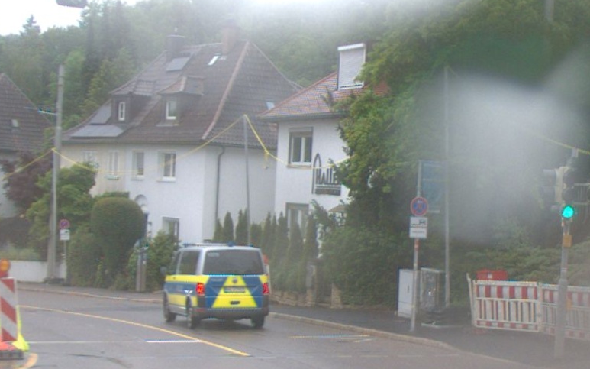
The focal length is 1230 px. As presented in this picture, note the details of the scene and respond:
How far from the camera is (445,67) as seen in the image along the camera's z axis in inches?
1144

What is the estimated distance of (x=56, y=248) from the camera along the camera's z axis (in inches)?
2300

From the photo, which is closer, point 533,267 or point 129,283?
point 533,267

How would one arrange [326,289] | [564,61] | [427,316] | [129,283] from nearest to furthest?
[427,316] < [564,61] < [326,289] < [129,283]

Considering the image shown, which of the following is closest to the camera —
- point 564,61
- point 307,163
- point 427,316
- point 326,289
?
point 427,316

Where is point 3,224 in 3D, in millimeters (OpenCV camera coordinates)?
(-15617, 2105, 67635)

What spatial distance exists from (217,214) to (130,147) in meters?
7.55

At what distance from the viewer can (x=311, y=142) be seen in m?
48.9

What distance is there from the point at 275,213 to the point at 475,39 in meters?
19.2

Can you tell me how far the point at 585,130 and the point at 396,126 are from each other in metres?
4.90

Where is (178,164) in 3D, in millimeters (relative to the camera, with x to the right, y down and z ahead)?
(-5166, -820, 55793)

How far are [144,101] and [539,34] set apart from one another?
3464 cm

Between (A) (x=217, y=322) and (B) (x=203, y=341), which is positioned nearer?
(B) (x=203, y=341)

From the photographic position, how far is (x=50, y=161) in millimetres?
69660

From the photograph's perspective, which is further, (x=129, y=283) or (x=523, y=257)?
(x=129, y=283)

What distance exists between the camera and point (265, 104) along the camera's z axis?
57308mm

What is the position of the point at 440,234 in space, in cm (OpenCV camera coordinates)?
(379, 124, 3193)

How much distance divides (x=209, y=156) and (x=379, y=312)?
68.1 feet

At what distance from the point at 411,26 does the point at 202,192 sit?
25.3 meters

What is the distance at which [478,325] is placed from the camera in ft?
87.2

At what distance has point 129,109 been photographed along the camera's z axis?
61935 millimetres

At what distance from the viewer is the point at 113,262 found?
176 ft

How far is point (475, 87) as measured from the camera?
28.7 metres
